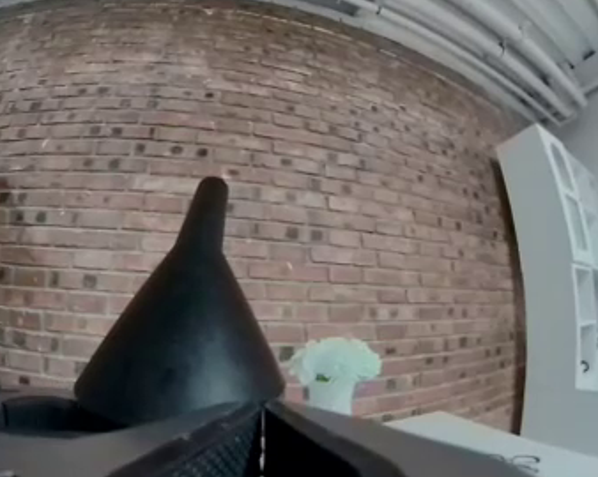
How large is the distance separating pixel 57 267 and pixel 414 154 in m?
1.325

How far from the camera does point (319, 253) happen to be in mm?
815

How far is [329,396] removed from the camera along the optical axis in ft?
1.178

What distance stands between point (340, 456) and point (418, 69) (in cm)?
174.6

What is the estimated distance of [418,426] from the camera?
2.238 ft

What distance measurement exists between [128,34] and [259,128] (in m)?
0.700

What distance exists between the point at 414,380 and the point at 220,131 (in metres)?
1.053

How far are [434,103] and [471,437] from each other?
1.437 meters

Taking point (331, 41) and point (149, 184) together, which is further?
point (331, 41)

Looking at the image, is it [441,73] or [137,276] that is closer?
[137,276]

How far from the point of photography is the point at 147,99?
76.3cm

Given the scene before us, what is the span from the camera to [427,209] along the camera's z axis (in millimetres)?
1027

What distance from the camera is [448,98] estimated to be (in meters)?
1.350

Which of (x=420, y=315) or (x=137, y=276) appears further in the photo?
(x=420, y=315)

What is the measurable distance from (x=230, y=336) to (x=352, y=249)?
73.0cm

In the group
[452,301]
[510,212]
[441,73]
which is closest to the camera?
[452,301]

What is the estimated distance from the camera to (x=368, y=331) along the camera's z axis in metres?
0.803

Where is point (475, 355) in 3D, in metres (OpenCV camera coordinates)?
(0.727, 0.457, 0.938)

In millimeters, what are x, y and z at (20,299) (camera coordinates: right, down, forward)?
(-745, 147, 486)

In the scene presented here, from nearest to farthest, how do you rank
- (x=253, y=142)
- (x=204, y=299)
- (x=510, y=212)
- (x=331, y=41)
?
(x=204, y=299), (x=253, y=142), (x=331, y=41), (x=510, y=212)

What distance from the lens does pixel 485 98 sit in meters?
1.557

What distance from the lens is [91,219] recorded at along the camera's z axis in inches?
24.14

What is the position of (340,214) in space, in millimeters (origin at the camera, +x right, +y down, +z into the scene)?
(136, -79, 878)
